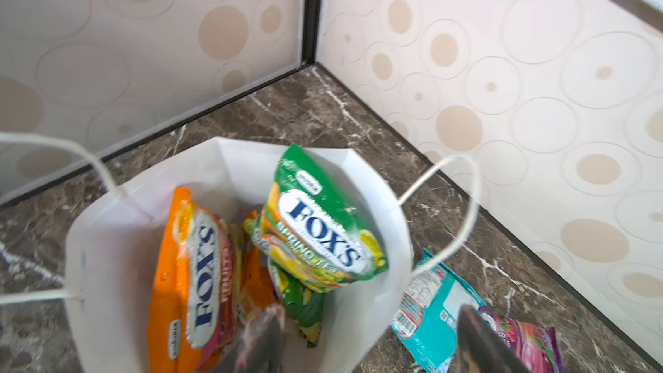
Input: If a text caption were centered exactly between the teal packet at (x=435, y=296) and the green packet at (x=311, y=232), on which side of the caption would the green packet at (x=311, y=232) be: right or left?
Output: left
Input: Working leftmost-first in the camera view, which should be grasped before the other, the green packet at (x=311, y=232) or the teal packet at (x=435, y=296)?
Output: the green packet
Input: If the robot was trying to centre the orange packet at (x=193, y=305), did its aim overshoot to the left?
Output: no
